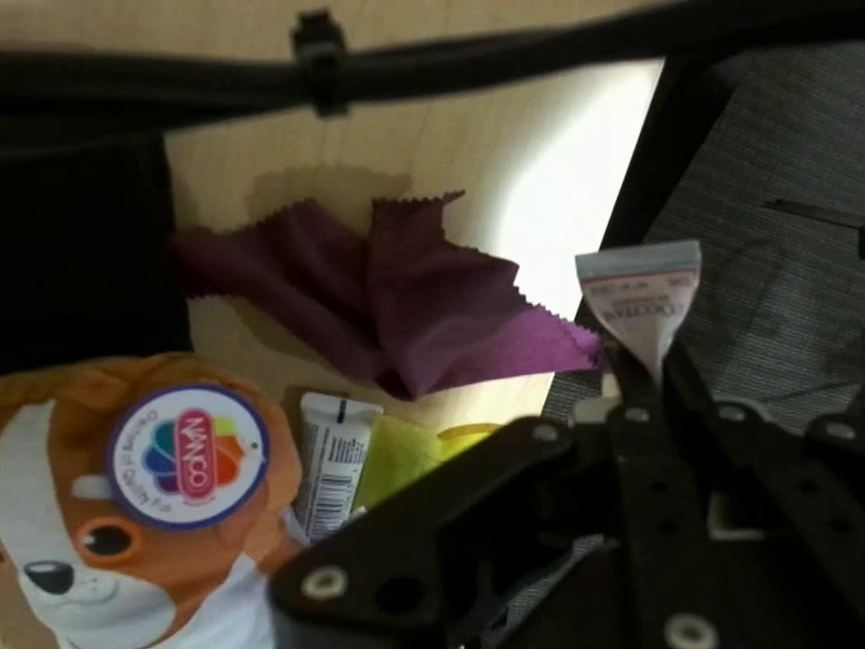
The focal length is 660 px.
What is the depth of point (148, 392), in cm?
19.1
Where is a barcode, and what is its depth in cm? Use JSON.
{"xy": [335, 464], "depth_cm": 25.7}
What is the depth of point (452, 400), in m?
0.27
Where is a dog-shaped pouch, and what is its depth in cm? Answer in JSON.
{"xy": [130, 577], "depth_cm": 19.1}
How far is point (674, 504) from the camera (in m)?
0.09
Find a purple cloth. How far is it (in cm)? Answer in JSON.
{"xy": [436, 315], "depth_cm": 24.4}
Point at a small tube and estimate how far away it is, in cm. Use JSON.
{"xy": [641, 297], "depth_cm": 15.1}
